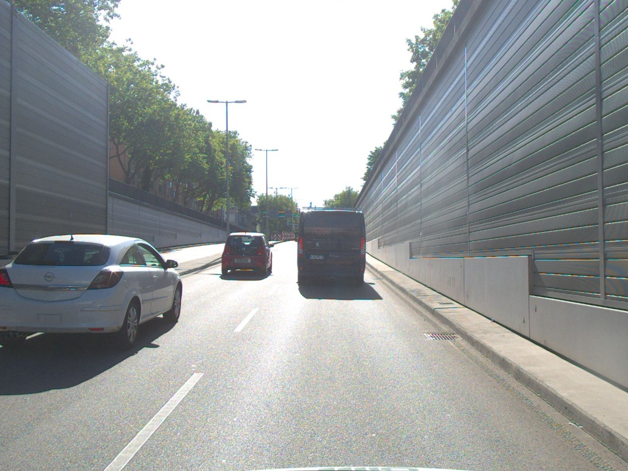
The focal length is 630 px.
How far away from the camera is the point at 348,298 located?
15.5 metres

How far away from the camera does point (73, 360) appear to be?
7.68 metres

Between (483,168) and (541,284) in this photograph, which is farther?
(483,168)

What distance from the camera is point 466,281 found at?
40.7ft

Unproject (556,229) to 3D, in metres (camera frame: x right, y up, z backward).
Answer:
(2.96, 0.07, -7.64)

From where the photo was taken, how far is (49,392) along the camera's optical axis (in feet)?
20.6

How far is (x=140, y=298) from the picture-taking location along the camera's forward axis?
8.60 metres

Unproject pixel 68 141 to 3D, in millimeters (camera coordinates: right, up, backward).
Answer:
(-5304, 1935, -13890)

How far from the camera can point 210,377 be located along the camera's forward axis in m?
6.97

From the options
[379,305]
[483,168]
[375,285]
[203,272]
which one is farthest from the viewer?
[203,272]

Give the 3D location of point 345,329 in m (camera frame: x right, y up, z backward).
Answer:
(0.52, -1.47, -10.33)

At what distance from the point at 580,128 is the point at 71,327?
607cm

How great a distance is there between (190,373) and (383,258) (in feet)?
76.9

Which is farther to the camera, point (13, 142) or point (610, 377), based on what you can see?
point (13, 142)

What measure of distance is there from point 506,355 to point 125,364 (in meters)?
4.57

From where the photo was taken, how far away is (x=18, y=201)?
11686 mm

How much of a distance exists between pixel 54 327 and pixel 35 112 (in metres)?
6.48

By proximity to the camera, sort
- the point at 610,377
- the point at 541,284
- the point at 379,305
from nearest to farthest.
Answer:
the point at 610,377
the point at 541,284
the point at 379,305

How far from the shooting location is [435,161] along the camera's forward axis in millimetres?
16038

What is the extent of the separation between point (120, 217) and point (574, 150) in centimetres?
4041

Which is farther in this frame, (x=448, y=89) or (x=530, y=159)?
(x=448, y=89)

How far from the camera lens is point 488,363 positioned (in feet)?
25.2

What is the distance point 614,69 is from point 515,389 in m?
3.17
